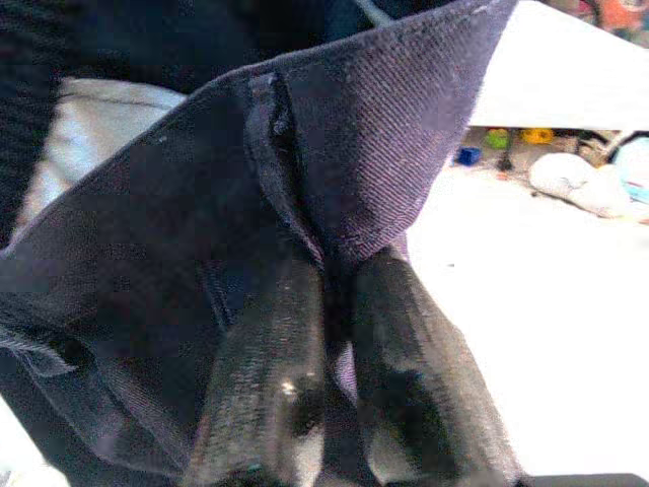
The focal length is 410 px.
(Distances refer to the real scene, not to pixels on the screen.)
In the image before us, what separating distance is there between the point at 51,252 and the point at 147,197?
0.102ft

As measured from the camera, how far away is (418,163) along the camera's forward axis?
0.236 ft

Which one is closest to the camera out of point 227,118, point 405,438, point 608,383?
point 405,438

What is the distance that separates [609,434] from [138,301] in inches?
41.82

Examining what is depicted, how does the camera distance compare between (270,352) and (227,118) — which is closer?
(270,352)

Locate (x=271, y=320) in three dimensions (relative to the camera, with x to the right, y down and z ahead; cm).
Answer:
(-0.9, 1.3, 6.5)

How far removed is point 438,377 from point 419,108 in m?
0.04

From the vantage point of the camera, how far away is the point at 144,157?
9.8 centimetres

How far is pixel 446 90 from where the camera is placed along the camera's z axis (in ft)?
0.22

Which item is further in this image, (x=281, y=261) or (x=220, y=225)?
(x=220, y=225)

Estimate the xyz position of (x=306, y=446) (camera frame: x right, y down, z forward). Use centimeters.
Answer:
(-0.3, 3.1, 6.1)

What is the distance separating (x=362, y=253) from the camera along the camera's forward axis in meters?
0.08

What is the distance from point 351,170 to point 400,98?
0.01 m

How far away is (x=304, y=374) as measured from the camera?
6.0 cm

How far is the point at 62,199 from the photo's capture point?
0.10 metres

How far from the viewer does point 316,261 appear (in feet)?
0.25

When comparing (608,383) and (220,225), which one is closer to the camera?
(220,225)

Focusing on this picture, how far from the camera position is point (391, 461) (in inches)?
2.41

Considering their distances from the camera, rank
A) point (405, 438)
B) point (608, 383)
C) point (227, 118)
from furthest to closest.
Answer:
point (608, 383) → point (227, 118) → point (405, 438)

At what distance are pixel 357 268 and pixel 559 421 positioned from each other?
102.7 centimetres

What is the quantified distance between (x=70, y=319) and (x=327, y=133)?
0.11 metres

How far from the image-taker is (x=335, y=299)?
0.270ft

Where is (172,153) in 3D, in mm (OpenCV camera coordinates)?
(-36, -20, 96)
